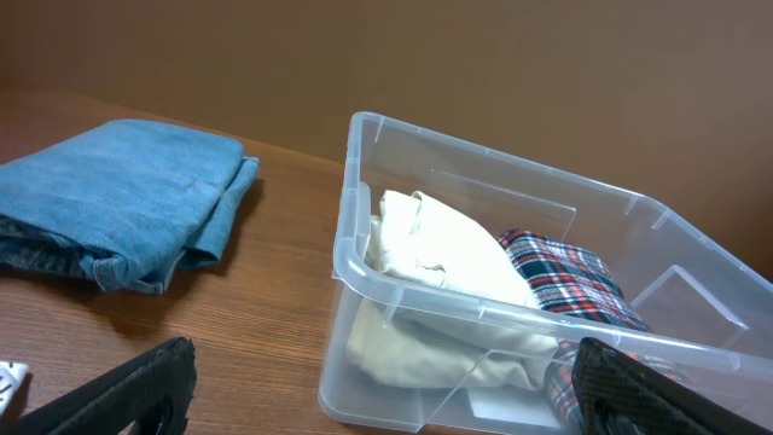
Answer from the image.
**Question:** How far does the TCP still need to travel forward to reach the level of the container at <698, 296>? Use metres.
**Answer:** 0.235 m

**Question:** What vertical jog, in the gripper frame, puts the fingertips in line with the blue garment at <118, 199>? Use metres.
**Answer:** Down 0.050 m

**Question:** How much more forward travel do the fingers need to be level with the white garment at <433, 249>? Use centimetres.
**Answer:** 21.9 cm

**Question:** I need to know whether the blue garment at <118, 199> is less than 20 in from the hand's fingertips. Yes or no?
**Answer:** Yes

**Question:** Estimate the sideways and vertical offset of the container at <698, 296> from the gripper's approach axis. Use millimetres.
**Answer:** Right 302 mm, down 162 mm

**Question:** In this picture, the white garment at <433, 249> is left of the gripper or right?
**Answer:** Right

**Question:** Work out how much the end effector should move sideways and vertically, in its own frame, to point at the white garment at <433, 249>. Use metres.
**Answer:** Right 0.039 m, down 0.099 m

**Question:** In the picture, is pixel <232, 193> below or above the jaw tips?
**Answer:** Above

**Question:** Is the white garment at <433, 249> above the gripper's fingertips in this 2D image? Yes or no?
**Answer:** Yes

